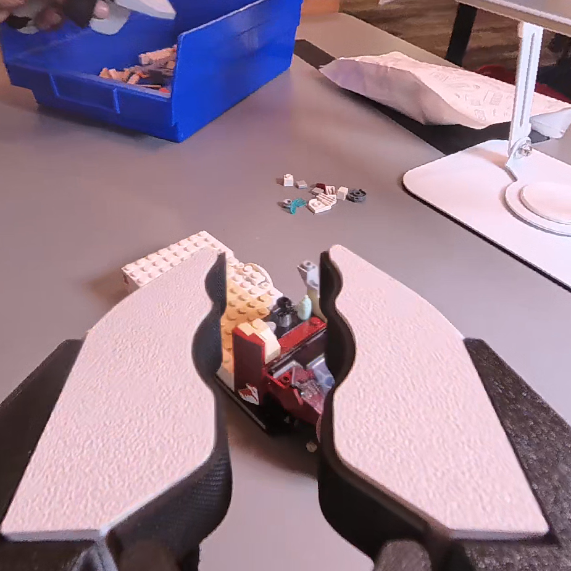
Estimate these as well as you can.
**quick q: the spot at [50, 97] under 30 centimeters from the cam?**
no

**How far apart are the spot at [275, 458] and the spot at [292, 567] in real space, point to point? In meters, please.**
~0.050 meters

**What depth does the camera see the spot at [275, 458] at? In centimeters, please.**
Around 24.3 centimeters.

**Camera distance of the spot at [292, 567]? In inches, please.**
It's about 8.1 inches away.

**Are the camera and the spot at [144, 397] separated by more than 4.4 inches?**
no

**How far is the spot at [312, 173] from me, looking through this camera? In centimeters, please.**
45.8 centimeters, roughly.

